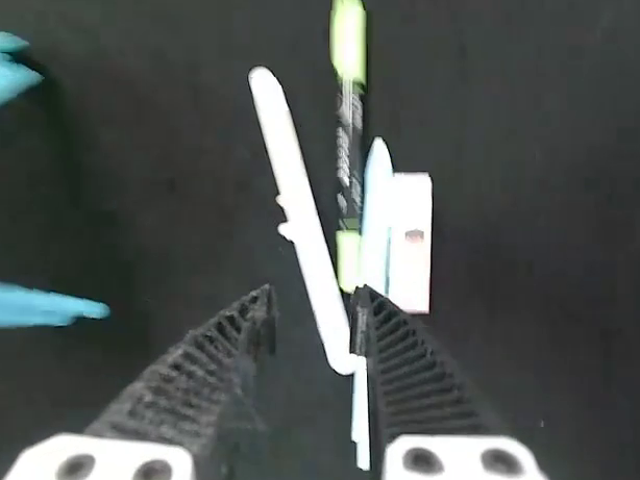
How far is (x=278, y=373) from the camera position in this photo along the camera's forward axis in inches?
8.46

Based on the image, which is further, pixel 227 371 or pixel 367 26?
pixel 367 26

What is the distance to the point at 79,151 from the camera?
223 millimetres

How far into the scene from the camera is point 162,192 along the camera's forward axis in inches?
8.73

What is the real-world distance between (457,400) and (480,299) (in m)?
0.136

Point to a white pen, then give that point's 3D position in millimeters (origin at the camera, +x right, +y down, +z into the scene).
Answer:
(296, 202), at (-11, -17, 212)

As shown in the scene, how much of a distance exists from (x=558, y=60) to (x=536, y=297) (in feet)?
0.370

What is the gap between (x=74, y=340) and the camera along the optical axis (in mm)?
215

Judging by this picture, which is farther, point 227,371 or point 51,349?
point 51,349

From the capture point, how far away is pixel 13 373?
0.703 feet

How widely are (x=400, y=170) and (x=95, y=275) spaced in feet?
0.493

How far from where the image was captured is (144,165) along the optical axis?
222 mm

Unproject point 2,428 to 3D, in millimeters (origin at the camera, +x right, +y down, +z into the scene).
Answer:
(-144, 86, 213)

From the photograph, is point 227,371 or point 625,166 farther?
point 625,166

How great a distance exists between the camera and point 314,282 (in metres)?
0.209

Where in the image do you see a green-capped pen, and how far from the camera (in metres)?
(347, 129), 0.219 metres

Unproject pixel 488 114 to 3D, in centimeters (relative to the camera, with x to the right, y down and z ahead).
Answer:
(8.0, -6.0, 22.6)

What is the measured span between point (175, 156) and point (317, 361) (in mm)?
117

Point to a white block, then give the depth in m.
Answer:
(410, 238), 0.216 m

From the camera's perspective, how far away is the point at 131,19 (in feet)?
0.749

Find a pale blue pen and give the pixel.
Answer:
(375, 192)
